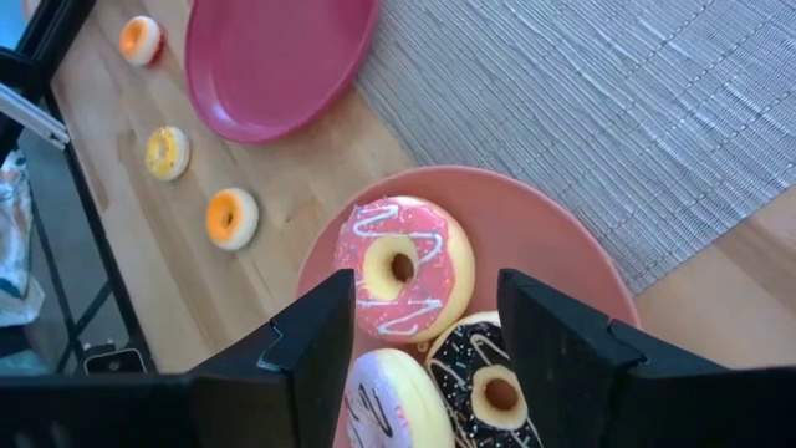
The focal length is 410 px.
The plate @ 275,50 sideways from the fingers: how far? A rough figure will do.
Answer:
My estimate is 0.11 m left.
In a straight line, how far is the red-and-white donut @ 413,296 from the fingertips? A rough figure will do.
Answer:
It measures 0.10 m.
Looking down the gripper's axis, how far ahead of the tips is the plate @ 275,50? A rough figure will do.
Answer:
Close to 0.26 m.
